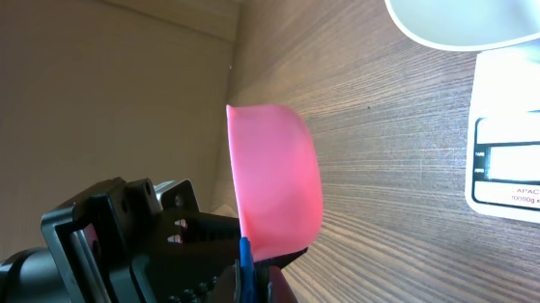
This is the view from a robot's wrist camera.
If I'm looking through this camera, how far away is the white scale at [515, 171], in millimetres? About 180 millimetres.
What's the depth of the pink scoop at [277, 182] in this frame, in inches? About 4.9 inches.
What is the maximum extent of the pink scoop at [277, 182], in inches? About 2.5 inches.
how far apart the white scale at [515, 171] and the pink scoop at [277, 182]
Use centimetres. About 15.3 centimetres.
